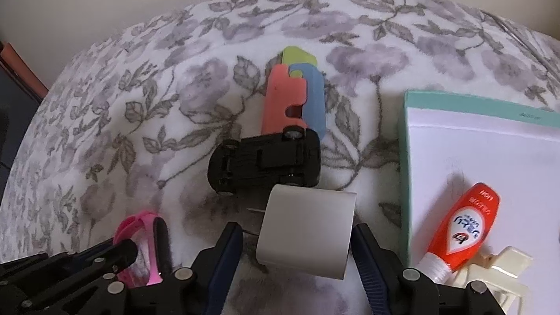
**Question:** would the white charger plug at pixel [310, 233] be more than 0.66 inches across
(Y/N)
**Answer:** Y

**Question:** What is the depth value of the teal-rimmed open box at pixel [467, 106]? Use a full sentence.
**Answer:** Measured from the camera, the teal-rimmed open box at pixel [467, 106] is 5.1 inches away.

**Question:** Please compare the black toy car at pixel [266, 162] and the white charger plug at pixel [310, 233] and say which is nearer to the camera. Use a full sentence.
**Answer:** Of the two, the black toy car at pixel [266, 162] and the white charger plug at pixel [310, 233], the one nearest the camera is the white charger plug.

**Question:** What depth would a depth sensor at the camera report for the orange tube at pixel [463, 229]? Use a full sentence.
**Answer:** The distance from the camera to the orange tube at pixel [463, 229] comes out to 3.9 inches.

